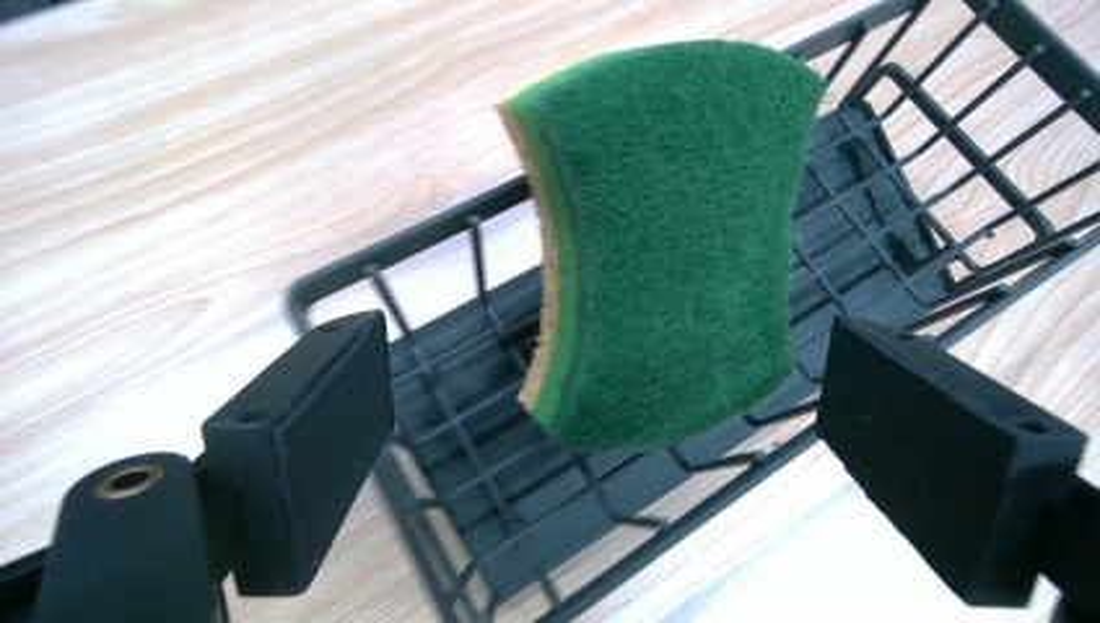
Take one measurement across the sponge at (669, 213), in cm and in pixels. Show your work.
True size ≈ 9.7 cm
Endpoints: (657, 45), (685, 436)
Size in pixels = √((685 − 657)² + (436 − 45)²) = 392 px
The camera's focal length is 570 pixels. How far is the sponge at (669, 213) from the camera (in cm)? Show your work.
Depth = focal length × true size ÷ size in pixels = 570 × 9.7 ÷ 392 = 14.1 cm
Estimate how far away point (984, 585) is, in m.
0.067
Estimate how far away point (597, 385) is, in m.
0.139
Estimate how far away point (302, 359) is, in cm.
8.0
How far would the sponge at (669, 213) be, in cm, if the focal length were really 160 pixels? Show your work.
Depth = focal length × true size ÷ size in pixels = 160 × 9.7 ÷ 392 = 4.0 cm
